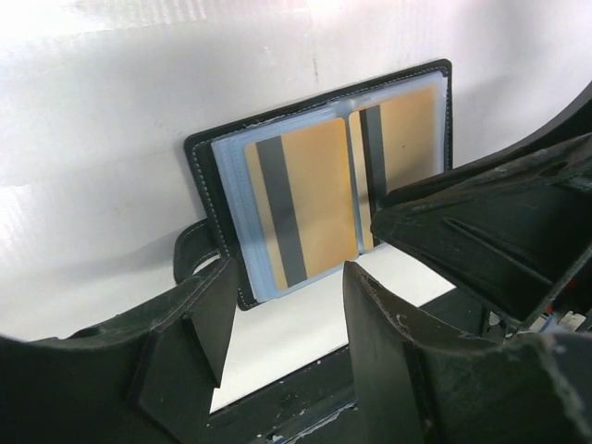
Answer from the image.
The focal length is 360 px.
How far back from the lens is point column 511, row 20? In meters, please. Roughly is fine. Return JSON.
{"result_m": 0.21}

I'm wondering how far point column 350, row 359 is from point column 356, row 328. In meters, please. Roughly is fine. Return JSON.
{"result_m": 0.18}

In terms of depth, which comes first from the camera: point column 163, row 329 or point column 348, row 411? Return JSON.
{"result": "point column 163, row 329"}

